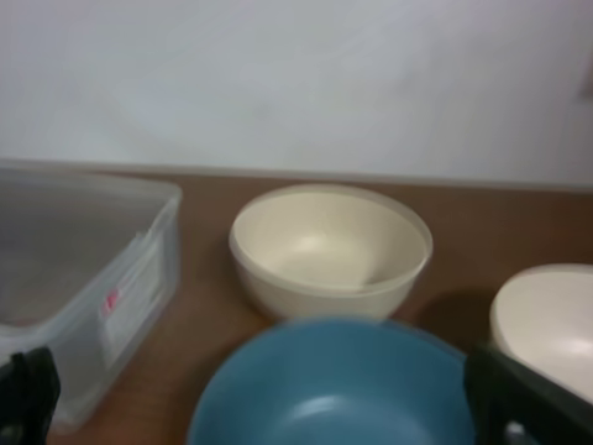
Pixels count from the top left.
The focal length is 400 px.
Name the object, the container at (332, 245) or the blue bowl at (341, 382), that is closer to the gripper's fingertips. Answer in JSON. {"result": "blue bowl"}
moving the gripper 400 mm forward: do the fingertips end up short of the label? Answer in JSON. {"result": false}
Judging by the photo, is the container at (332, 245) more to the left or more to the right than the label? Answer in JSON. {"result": "right"}
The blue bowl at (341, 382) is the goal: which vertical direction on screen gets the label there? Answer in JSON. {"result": "down"}
